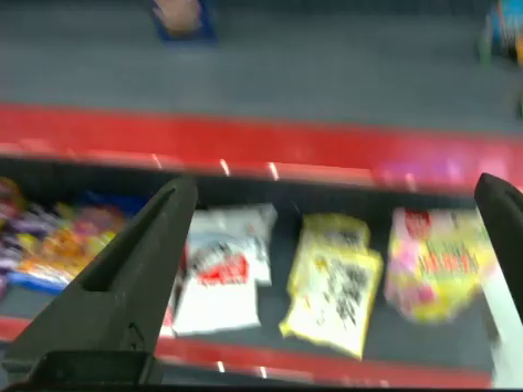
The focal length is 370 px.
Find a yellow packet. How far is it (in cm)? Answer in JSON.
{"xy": [327, 316], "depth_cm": 58.3}
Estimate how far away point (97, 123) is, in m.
0.293
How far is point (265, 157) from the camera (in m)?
0.283
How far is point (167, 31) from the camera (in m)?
0.398
